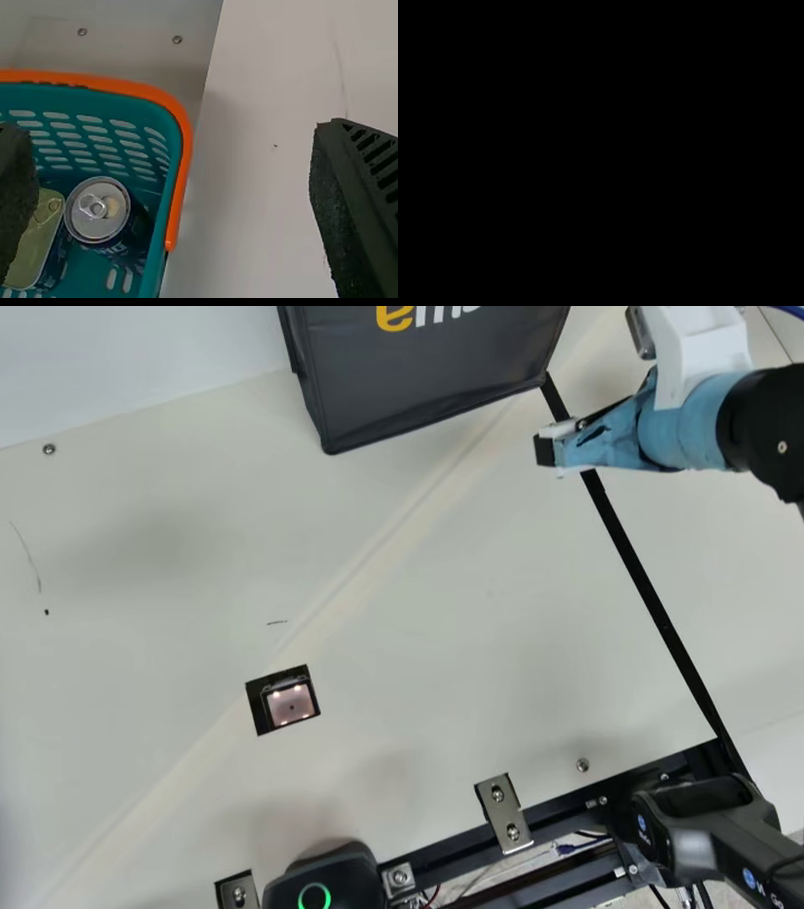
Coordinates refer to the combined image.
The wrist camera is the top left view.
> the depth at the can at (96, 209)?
Roughly 390mm from the viewpoint.
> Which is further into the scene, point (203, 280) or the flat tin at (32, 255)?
My answer is the flat tin at (32, 255).
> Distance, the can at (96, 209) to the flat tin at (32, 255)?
They're about 140mm apart.
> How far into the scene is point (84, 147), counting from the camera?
498mm.
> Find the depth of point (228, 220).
The depth is 387mm.
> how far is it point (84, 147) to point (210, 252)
My estimate is 192mm.
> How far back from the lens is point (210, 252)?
Close to 379mm.
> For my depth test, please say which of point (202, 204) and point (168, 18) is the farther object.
Point (168, 18) is farther.
